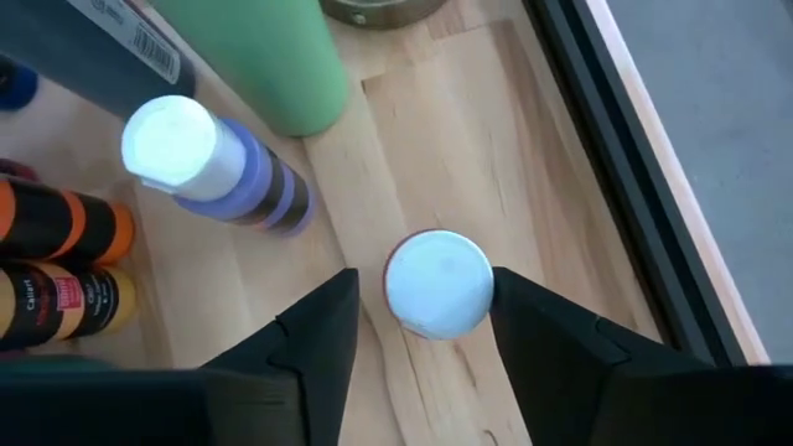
* **the green bottle approach depth from the gripper tips:** 46 mm.
* **EE vertical move in image to aim at the green bottle:** Up.
* **sideways move to the green bottle:** Left: 53 mm.
